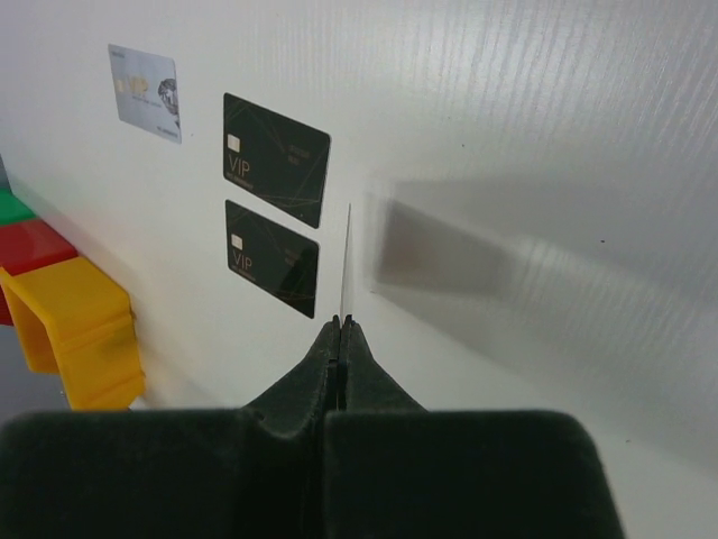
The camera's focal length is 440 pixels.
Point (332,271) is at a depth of 10.0 in.
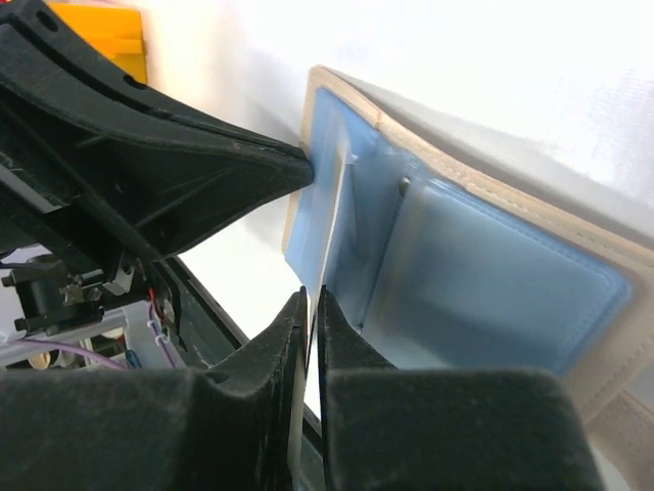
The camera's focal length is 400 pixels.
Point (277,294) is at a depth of 10.2 in.
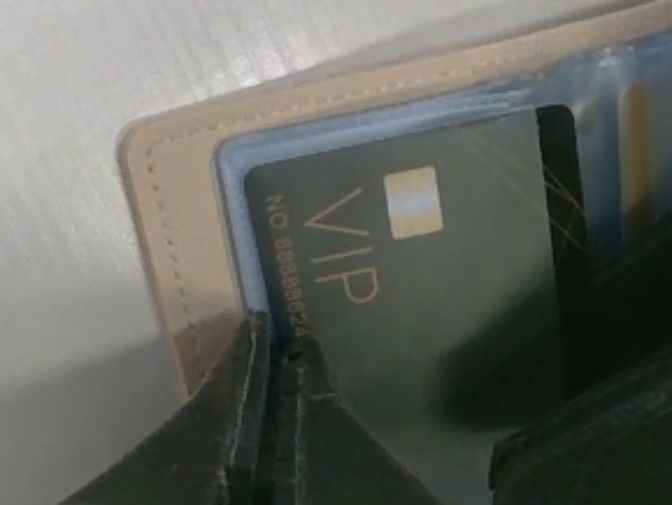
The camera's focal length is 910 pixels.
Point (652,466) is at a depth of 5.2 in.
